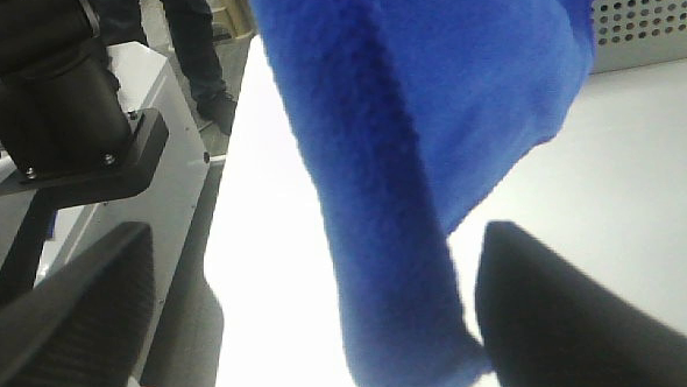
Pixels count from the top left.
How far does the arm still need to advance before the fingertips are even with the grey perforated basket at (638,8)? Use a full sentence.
Projected onto the approach axis, the distance from the fingertips to the grey perforated basket comes to 33.6 cm.

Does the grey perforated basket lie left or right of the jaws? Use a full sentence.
From the hand's current position, the grey perforated basket is to the right.

